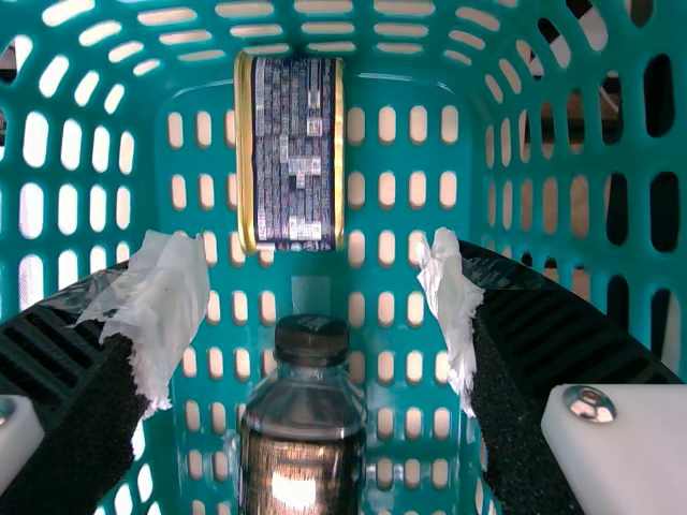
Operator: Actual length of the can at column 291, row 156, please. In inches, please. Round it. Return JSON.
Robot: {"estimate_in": 4}
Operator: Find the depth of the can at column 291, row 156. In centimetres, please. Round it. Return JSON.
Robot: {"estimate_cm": 20}
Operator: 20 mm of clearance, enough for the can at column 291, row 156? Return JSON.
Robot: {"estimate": false}
